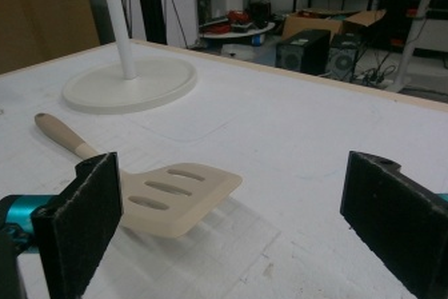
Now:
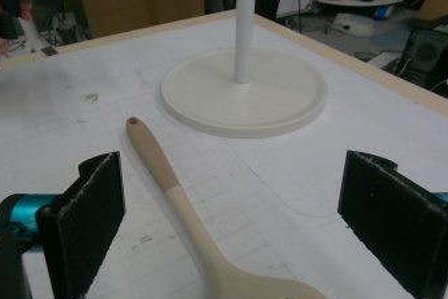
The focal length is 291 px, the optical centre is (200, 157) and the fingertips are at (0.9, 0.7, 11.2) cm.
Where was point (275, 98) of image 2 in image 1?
[158, 83]
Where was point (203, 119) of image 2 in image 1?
[102, 104]
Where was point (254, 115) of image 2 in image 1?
[142, 95]
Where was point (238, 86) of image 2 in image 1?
[128, 81]
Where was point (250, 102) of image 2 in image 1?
[138, 88]
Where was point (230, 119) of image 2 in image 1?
[123, 100]
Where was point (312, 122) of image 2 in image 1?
[188, 93]
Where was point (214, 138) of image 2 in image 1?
[113, 116]
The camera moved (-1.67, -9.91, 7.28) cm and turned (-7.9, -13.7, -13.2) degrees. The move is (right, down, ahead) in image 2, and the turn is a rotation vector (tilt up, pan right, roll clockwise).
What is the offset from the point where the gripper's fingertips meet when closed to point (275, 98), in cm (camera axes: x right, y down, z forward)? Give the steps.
Match in image 1: (158, 83)
Lens distortion: small
Without the rotation = (158, 83) rotated by (7.9, 13.7, 13.2) degrees = (251, 39)
Shift in y = 39 - 98 = -59 px
Pixels from centre = 39 - 157 = -118 px
Depth = (focal length * move down - pixels from centre * move ahead) / shift = (291 * (-9.91) - (-118) * 7.28) / (-59) = (-2883.81 - (-859.04)) / (-59) = -2024.77 / (-59) = 34.3 cm
Right of the camera = (x - centre x) * depth / focal length = (275 - 200) * 34.3 / 291 = 8.8 cm
Down from the camera = (y - centre y) * depth / focal length = (98 - 157) * 34.3 / 291 = -7.0 cm
From the fingertips = (right, down, depth) - fingertips = (8.8, -7.0, 34.3) - (0.9, 0.7, 11.2) = (7.9, -7.7, 23.1) cm
Between the fingers? no
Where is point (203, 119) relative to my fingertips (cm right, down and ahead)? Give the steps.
Match in image 1: (102, 104)
Lens distortion: small
Without the rotation = (102, 104) rotated by (7.9, 13.7, 13.2) degrees = (191, 52)
Shift in y = 52 - 119 = -67 px
Pixels from centre = 52 - 157 = -105 px
Depth = (focal length * move down - pixels from centre * move ahead) / shift = (291 * (-9.91) - (-105) * 7.28) / (-67) = (-2883.81 - (-764.4)) / (-67) = -2119.41 / (-67) = 31.6 cm
Right of the camera = (x - centre x) * depth / focal length = (203 - 200) * 31.6 / 291 = 0.3 cm
Down from the camera = (y - centre y) * depth / focal length = (119 - 157) * 31.6 / 291 = -4.1 cm
From the fingertips = (right, down, depth) - fingertips = (0.3, -4.1, 31.6) - (0.9, 0.7, 11.2) = (-0.6, -4.8, 20.4) cm
Between the fingers? no
